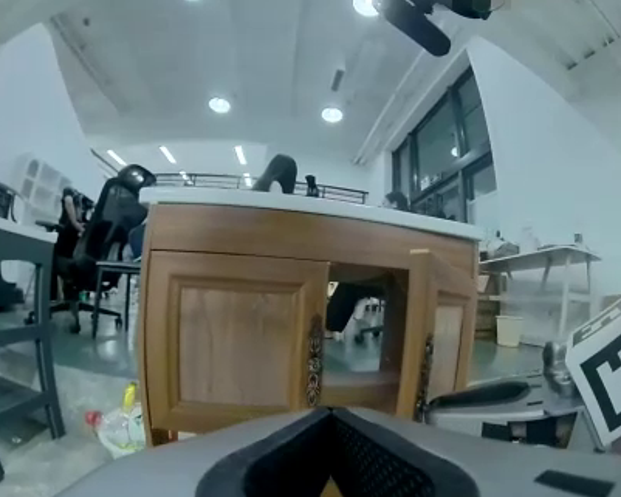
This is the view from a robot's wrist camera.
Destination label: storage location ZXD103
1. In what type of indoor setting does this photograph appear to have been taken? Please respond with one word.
Office
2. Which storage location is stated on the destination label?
Storage location ZXD103
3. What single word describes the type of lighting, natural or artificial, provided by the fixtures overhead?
Artificial
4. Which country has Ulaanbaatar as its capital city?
Mongolia
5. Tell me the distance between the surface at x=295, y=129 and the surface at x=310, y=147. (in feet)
Around 2.3 ft.
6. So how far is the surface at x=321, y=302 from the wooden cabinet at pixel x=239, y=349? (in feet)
Around 0.5 ft.
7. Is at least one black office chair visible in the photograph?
Yes, a black office chair is visible on the left side.
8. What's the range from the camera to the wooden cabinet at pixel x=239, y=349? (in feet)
Around 1.0 ft.
